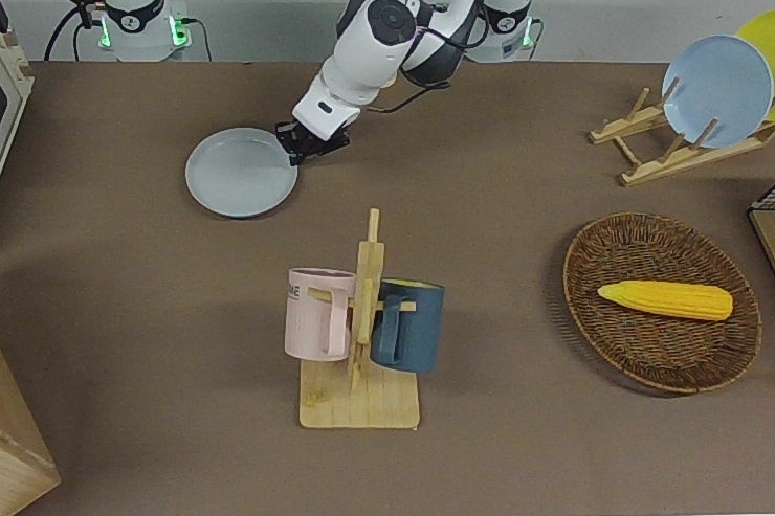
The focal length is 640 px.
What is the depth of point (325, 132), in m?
0.89
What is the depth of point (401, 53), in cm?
82.7
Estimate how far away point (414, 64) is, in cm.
91.5
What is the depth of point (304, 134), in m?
1.00
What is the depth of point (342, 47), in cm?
84.7
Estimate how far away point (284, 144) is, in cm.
102.1
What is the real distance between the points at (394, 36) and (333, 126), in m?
0.15
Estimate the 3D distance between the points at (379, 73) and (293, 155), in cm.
27.3
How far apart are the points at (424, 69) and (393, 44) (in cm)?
11.7
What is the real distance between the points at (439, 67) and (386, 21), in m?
0.13
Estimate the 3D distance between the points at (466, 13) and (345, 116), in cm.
22.2
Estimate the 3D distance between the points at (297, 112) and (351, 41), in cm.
12.7
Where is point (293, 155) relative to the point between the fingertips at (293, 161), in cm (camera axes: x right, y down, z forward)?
0.1, -1.0, -2.8
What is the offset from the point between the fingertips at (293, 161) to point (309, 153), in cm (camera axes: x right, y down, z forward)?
2.8, -1.3, -3.9
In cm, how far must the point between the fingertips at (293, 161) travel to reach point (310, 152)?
5.1
